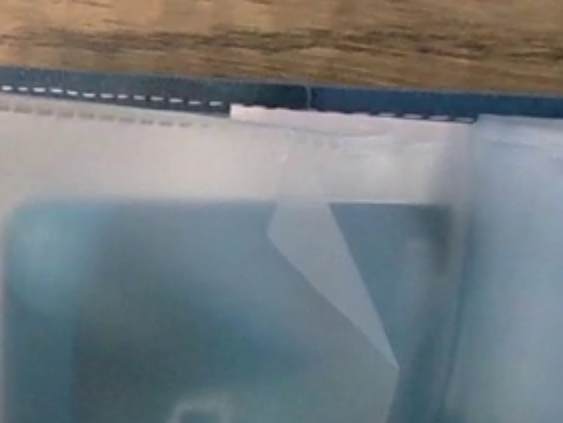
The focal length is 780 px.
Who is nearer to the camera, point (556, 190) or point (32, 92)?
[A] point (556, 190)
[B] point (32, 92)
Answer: A
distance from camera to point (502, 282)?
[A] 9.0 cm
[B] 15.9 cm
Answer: A
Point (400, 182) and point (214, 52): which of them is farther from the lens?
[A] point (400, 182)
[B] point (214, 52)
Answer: B
